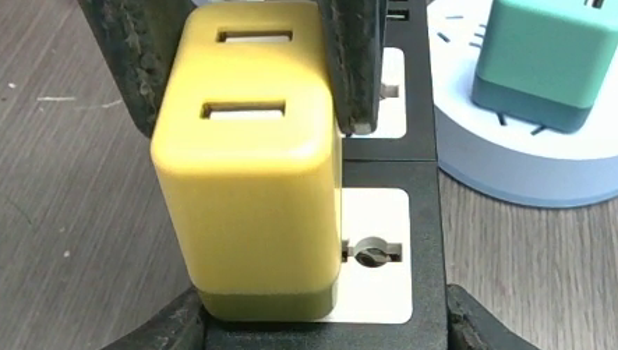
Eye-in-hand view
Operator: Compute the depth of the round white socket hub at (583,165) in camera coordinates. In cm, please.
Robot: Depth: 20.3 centimeters.
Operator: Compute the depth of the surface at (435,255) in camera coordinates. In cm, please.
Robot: Depth: 12.3 centimeters.
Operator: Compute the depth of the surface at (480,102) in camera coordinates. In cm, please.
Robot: Depth: 21.5 centimeters.
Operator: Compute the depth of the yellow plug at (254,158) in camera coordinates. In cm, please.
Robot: Depth: 8.3 centimeters.
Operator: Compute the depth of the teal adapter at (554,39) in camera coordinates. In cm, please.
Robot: Depth: 18.4 centimeters.
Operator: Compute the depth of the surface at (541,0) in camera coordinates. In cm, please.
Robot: Depth: 18.1 centimeters.
